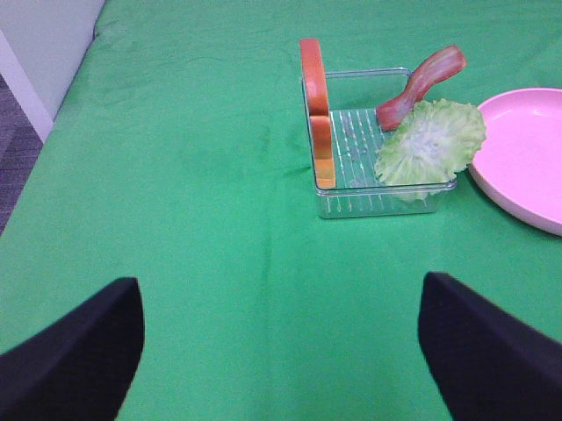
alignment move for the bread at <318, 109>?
Right by 3.8 cm; up by 0.6 cm.
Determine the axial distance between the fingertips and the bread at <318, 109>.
Around 27.4 cm.
